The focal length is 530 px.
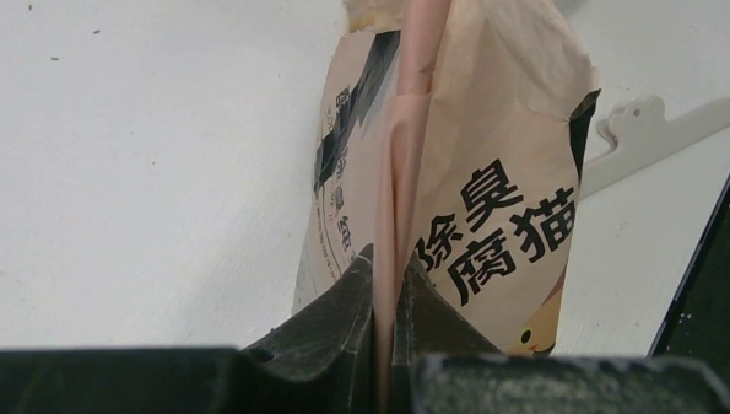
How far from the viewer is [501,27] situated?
0.477 ft

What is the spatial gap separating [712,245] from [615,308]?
8.4cm

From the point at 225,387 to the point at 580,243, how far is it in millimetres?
362

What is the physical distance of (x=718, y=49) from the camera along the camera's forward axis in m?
0.382

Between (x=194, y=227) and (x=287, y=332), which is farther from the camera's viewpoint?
(x=194, y=227)

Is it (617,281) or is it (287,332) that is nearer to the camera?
(287,332)

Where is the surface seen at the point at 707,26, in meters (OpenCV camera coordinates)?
(0.267, -0.141, 0.387)

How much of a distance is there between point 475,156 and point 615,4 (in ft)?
1.067

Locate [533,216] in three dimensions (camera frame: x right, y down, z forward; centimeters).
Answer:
(5.7, 0.3, 17.5)

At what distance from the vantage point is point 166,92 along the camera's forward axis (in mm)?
419

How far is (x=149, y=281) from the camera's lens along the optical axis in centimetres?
38.6

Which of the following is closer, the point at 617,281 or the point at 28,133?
the point at 617,281

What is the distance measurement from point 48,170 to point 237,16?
182 millimetres

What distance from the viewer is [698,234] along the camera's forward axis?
353 mm

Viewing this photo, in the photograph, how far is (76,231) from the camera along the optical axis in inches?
15.74

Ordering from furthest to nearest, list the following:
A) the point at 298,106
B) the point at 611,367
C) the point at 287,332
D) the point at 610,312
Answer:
1. the point at 298,106
2. the point at 610,312
3. the point at 287,332
4. the point at 611,367

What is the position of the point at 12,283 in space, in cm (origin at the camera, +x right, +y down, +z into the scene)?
(-24.6, 5.3, 39.6)

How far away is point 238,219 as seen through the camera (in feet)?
1.278

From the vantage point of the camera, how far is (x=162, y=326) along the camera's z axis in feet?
1.238

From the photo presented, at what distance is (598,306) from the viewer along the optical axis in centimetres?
34.9

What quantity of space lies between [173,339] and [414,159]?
0.324m

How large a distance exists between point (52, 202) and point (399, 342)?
399mm

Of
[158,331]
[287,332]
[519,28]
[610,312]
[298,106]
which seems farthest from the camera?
[298,106]
